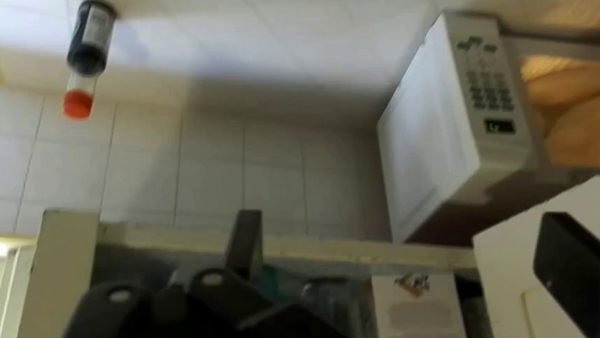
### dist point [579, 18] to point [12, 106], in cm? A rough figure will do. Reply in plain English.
Best guess: 86 centimetres.

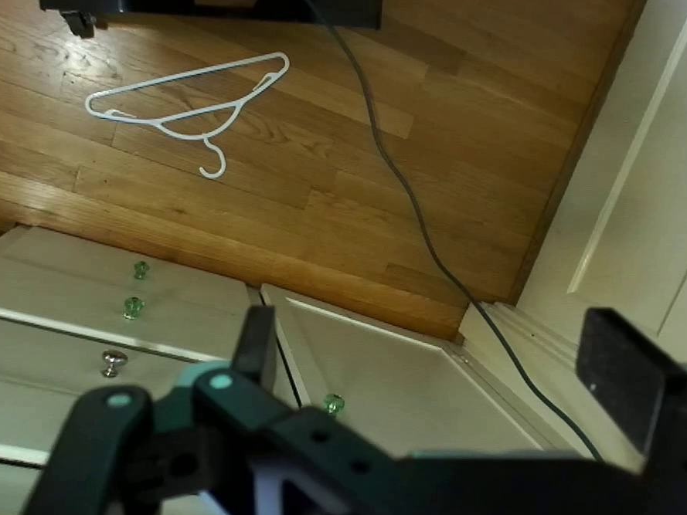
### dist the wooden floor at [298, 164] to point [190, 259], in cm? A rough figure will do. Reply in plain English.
Best guess: 33 centimetres.

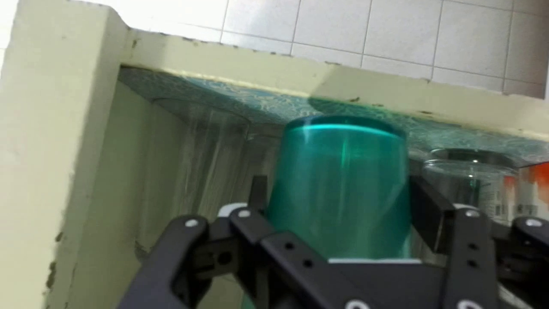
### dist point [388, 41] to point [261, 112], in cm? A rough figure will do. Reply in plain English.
Best guess: 35 centimetres.

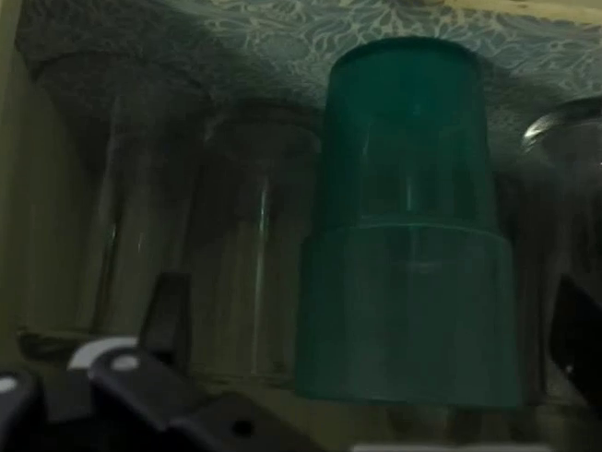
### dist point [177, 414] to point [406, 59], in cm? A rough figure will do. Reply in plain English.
Best guess: 21 centimetres.

